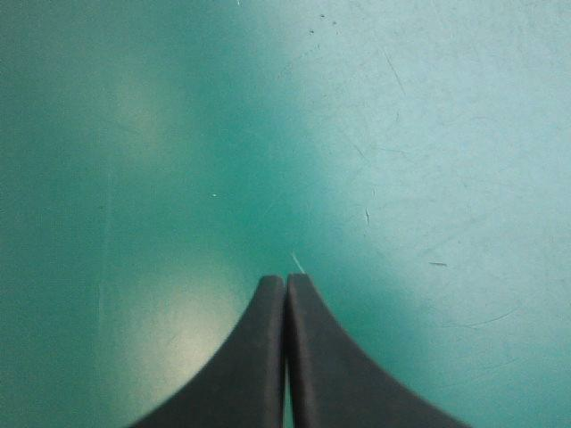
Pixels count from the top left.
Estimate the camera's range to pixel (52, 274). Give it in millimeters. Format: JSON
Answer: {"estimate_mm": 320}
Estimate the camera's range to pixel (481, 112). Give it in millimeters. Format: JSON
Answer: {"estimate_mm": 278}
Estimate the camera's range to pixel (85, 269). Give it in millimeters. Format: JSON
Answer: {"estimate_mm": 315}
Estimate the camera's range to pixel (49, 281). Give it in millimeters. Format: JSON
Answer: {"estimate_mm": 319}
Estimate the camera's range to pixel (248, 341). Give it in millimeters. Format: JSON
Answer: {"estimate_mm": 84}
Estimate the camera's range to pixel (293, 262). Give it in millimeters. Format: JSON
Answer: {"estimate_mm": 286}
